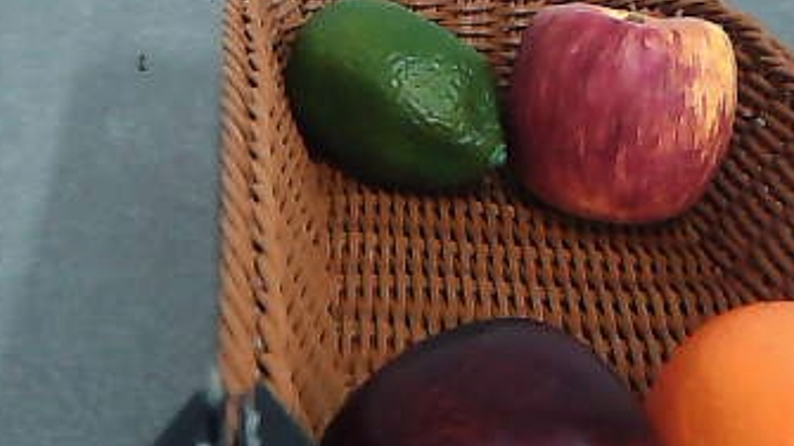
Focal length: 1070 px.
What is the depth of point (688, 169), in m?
0.337
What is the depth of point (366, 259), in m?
0.340
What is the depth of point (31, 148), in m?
0.403
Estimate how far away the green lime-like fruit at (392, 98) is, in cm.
36.7
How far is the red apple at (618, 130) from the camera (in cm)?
33.6
